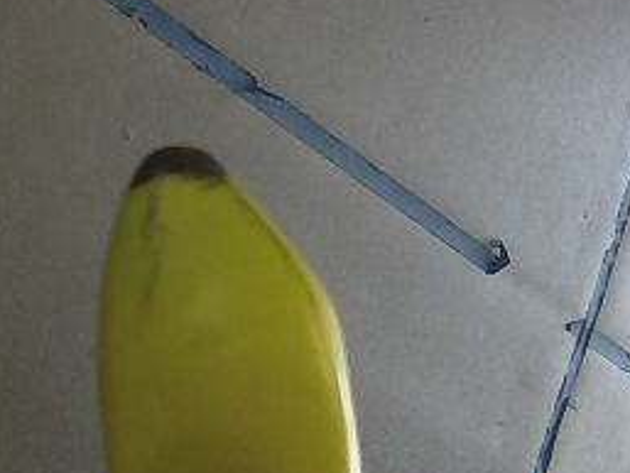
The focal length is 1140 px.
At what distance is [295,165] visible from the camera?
0.455 meters

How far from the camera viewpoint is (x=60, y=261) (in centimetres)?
38.1

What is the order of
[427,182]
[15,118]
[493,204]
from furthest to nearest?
[493,204]
[427,182]
[15,118]

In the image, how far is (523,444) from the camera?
59.1cm

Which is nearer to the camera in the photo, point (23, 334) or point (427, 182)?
point (23, 334)

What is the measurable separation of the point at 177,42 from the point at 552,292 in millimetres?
270

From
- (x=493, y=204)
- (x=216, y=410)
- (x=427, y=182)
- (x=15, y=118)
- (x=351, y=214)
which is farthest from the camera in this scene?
(x=493, y=204)

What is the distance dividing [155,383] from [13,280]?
24.7 centimetres

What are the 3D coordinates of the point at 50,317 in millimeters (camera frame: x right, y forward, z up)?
(-89, 382, -28)

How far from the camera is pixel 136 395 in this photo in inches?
5.41

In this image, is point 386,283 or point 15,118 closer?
point 15,118

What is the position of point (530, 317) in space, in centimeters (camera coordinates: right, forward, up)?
(10.4, 58.4, -3.9)

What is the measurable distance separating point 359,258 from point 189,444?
1.171 feet

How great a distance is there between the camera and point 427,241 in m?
0.520

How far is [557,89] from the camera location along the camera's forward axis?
0.576 meters

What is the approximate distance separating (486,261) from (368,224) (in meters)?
0.086

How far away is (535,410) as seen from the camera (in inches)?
23.42

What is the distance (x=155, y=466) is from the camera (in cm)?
13.5

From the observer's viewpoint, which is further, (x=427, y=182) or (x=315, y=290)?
(x=427, y=182)

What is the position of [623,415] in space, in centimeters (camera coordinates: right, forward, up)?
(16.5, 65.7, -9.5)

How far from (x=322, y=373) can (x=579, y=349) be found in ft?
1.639

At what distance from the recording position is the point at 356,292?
19.32 inches
